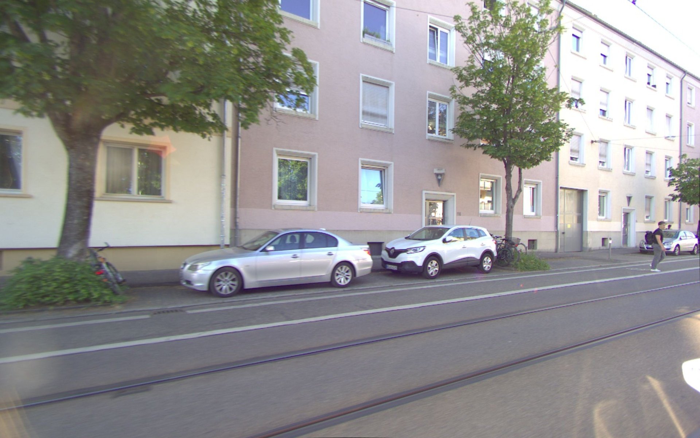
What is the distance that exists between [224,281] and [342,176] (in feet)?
22.3

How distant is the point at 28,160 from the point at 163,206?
310 centimetres

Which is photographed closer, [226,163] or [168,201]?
[168,201]

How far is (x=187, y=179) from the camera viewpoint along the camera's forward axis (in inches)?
417

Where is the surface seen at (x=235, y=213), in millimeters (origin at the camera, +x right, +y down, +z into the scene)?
(-3699, -247, 11356)

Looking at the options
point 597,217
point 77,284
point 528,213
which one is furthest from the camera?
point 597,217

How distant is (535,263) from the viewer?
1367 cm

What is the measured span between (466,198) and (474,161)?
1829mm

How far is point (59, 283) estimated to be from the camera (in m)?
6.61

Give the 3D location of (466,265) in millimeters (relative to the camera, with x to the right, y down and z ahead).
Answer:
(4148, 1536, 13091)

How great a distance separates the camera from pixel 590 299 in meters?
7.17

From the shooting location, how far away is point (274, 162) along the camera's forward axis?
12410mm

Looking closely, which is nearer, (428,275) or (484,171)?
(428,275)

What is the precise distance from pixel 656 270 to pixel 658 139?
2245 centimetres

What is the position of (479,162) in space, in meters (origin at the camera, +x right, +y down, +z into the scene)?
(6.13, -2.75, 17.34)

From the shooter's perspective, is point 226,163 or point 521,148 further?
point 521,148

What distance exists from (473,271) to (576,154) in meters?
15.4

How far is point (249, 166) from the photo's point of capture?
11.7m

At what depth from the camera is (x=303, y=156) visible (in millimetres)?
12958

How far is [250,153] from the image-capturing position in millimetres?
11708

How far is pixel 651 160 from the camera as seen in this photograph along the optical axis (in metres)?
27.2

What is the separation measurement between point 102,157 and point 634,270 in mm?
16762

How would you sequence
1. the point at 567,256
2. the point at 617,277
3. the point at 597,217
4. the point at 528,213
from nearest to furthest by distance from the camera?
1. the point at 617,277
2. the point at 567,256
3. the point at 528,213
4. the point at 597,217
